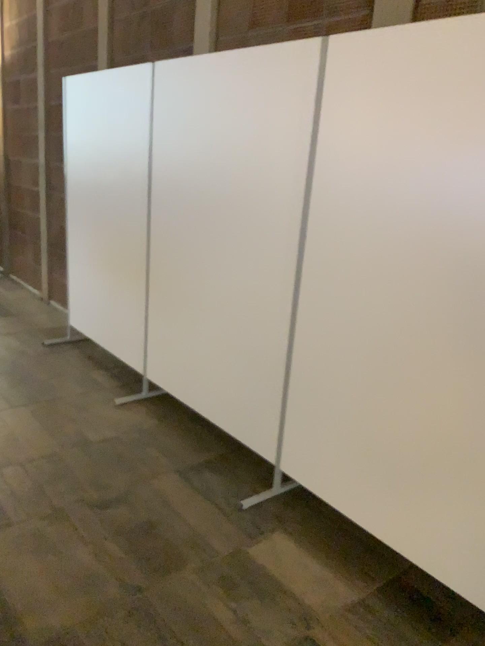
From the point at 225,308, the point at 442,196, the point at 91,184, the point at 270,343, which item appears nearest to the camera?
the point at 442,196

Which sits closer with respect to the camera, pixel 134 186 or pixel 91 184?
pixel 134 186

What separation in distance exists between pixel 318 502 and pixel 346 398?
583 millimetres

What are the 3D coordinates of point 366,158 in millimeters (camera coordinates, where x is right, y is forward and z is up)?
(431, 1911, 569)

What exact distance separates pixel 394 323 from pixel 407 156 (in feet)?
1.84

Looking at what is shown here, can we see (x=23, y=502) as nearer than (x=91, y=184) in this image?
Yes

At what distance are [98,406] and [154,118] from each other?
168cm

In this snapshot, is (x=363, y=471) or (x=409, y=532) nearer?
(x=409, y=532)

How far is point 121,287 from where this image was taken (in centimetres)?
351

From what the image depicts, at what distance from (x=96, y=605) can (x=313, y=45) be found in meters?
2.14

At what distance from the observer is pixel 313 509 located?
7.93 ft

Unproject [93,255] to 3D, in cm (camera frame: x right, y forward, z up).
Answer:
(-105, 381, 46)

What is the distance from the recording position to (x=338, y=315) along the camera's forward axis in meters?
2.11

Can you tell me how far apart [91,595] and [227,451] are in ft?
3.67

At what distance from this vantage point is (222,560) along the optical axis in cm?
209

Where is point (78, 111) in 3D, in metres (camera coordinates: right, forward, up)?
(-1.11, 3.67, 1.42)

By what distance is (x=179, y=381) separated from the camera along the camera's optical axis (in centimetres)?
310

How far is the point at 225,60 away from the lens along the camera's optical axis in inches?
96.0

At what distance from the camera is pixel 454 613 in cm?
194

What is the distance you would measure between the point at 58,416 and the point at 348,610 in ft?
6.30

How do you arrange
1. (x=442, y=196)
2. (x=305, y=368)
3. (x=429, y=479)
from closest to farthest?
(x=442, y=196) < (x=429, y=479) < (x=305, y=368)

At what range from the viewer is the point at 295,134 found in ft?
7.09

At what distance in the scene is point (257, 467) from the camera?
273 cm
